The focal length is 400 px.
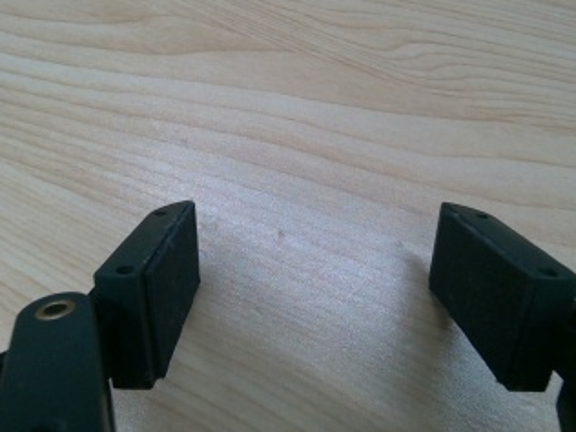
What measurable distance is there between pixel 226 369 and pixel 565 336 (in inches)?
2.70

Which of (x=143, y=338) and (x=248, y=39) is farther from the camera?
(x=248, y=39)

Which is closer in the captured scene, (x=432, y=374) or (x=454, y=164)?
(x=432, y=374)

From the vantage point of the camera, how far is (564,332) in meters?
0.06

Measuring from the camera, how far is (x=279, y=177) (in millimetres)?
121

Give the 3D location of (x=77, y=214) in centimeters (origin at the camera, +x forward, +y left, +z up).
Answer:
(11.4, 6.1, 0.1)

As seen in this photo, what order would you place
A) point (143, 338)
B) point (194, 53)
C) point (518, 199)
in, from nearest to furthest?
point (143, 338) → point (518, 199) → point (194, 53)

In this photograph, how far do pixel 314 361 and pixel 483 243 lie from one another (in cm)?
4.8

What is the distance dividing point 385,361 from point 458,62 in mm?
112

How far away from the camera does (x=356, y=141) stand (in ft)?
0.42

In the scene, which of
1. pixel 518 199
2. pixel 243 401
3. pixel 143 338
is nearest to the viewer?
pixel 143 338

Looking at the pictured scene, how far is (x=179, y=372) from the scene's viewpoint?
0.09 meters

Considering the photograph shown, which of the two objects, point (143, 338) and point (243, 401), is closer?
point (143, 338)

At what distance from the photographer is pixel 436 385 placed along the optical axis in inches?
3.65

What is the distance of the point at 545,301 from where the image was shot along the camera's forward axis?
63 mm

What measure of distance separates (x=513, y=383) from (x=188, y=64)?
137mm

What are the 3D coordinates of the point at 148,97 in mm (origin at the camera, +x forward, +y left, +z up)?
(137, 48, 41)

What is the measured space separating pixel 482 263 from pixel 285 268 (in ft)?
0.16

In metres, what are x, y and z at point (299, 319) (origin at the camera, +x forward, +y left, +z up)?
(0.100, -0.003, -0.026)

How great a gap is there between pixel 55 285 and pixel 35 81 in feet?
0.27

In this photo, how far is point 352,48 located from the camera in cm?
15.0

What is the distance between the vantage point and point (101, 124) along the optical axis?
0.429 feet

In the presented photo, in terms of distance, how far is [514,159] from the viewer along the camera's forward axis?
0.410 feet
